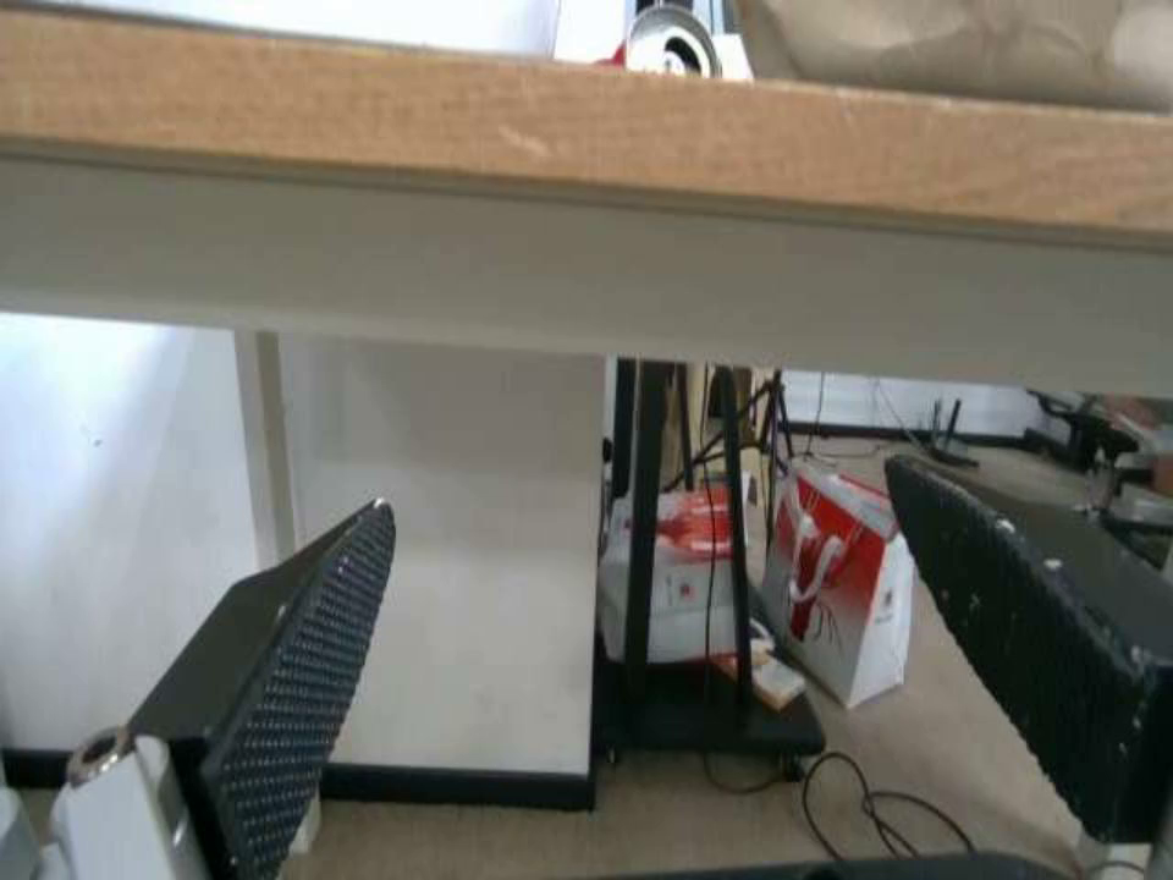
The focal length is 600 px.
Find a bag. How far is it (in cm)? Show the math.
Pixel: (837, 584)
Edges: (765, 575), (912, 598)
Size in pixels = √((912 − 765)² + (598 − 575)²) = 149 px
True size ≈ 31.5 cm
Depth = focal length × true size ÷ size in pixels = 600 × 31.5 ÷ 149 = 126.8 cm
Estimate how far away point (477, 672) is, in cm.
93.0
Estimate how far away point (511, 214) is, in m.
0.169
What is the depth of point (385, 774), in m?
0.955
